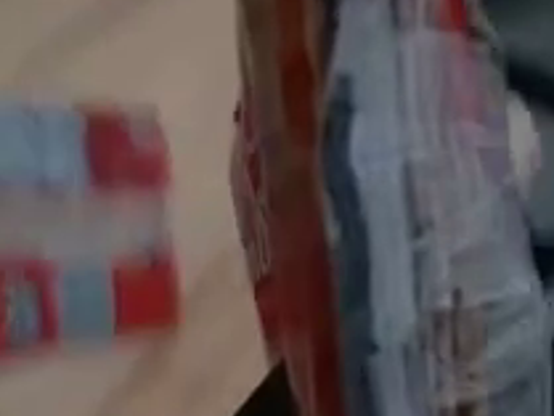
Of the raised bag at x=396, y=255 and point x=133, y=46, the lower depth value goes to the raised bag at x=396, y=255.
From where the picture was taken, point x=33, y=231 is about 35.4 centimetres away.
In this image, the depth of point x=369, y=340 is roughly 6.7 centimetres.
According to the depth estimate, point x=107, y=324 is 38.0 centimetres from the camera.
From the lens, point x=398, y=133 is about 7.0 centimetres away.
